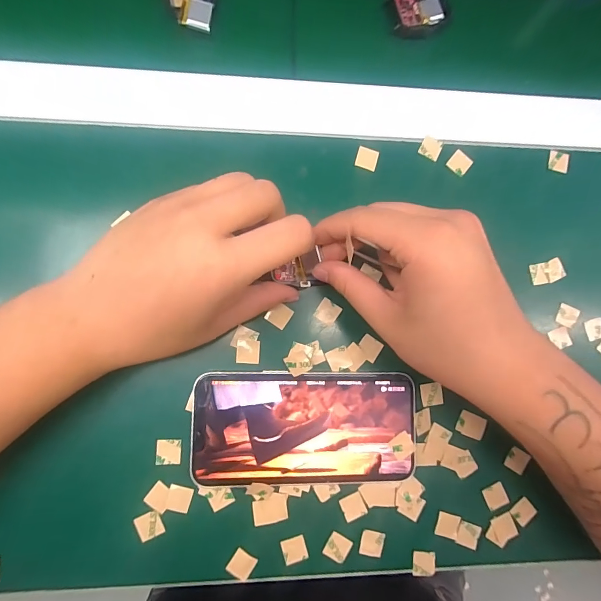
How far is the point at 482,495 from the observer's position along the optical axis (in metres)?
0.257

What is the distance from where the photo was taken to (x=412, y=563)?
0.246m

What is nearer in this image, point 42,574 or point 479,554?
point 42,574

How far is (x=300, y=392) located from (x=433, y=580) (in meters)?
0.347

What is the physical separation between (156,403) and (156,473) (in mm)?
44

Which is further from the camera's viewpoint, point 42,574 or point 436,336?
point 42,574

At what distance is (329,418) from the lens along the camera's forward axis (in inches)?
9.37

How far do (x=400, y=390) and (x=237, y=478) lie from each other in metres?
0.120

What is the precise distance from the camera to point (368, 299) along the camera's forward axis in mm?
210

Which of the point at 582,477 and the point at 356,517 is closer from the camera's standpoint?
the point at 582,477

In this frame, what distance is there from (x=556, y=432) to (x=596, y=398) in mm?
31

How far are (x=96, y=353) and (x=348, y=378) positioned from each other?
0.151m

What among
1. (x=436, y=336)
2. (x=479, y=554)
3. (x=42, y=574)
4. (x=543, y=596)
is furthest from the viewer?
(x=543, y=596)

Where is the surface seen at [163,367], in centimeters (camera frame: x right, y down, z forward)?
(-9.0, 4.4, 23.5)

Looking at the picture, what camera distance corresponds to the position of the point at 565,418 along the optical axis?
187 mm

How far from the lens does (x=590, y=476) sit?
195mm

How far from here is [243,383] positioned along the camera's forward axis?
23.2cm

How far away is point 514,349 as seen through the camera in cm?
18.5

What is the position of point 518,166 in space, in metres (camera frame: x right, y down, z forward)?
(0.163, -0.101, 0.281)

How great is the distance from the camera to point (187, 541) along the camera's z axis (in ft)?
0.751

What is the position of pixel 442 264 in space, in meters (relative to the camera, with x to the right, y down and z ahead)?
(0.065, -0.017, 0.170)

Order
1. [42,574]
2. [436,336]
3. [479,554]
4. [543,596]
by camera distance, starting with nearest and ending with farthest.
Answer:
[436,336], [42,574], [479,554], [543,596]

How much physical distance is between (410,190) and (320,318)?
0.382ft
